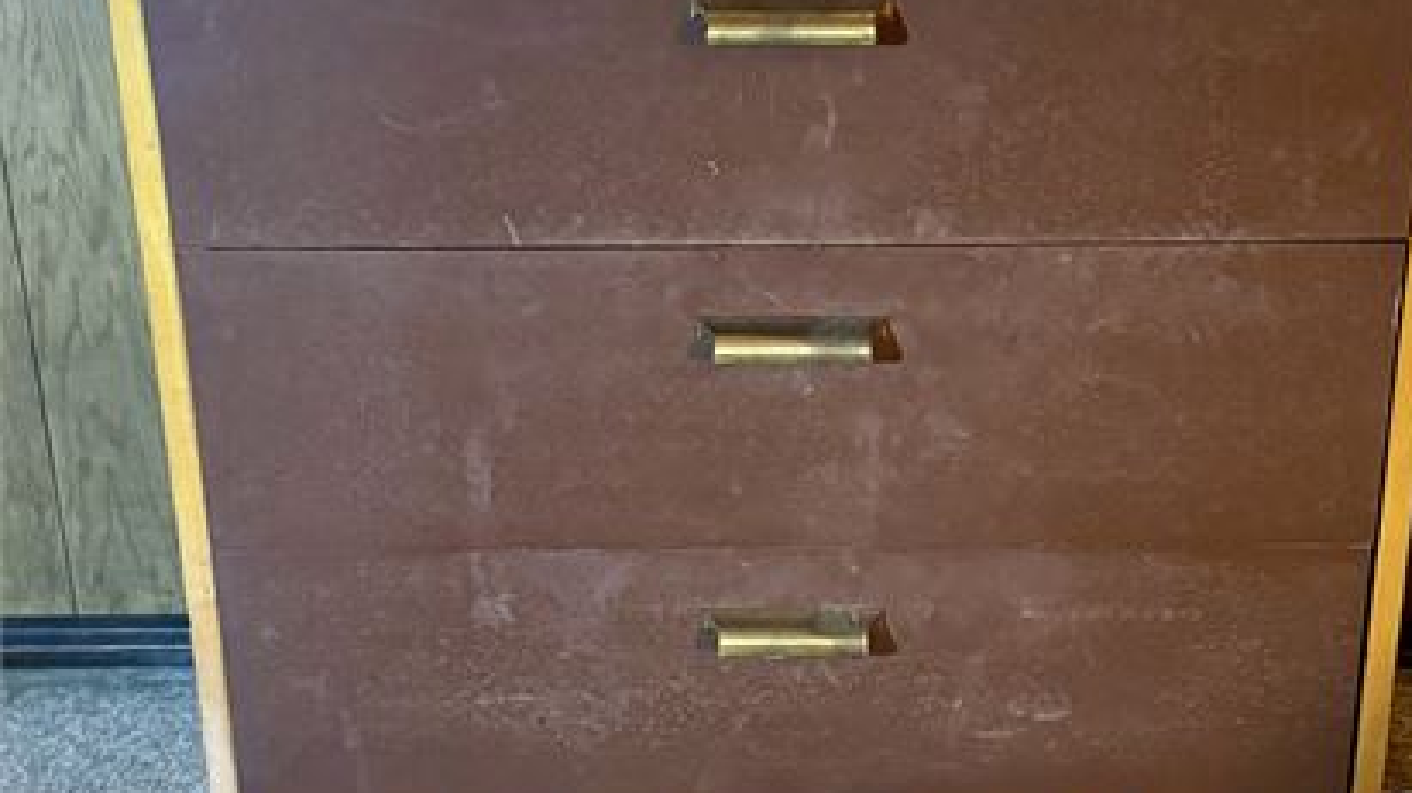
distance from camera to the top drawer at (785, 132)?
Answer:
1.59 m
distance from camera to the middle drawer at (788, 441)?
Answer:
1.67 m
distance from camera to the chest of drawers?
Answer:
1.63 m
distance from camera to pixel (238, 101)?
Answer:
1.59 m
distance from camera to pixel (1358, 77)?
Answer:
1.59 m
distance from camera to pixel (15, 317)?
Answer:
2.07 m
Distance from camera to pixel (39, 56): does it exceed 4 m?
Answer:
no
How far apart, point to point, are pixel (238, 101) and the chest of drawers at (788, 283)?
Answer:
0.34 m
